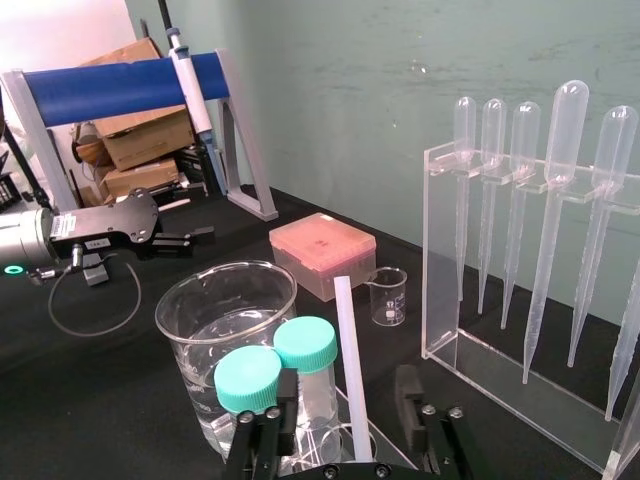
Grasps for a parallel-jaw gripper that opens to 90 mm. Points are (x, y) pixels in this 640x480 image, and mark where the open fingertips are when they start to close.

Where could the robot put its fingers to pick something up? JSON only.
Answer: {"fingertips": [[359, 301], [417, 300]]}

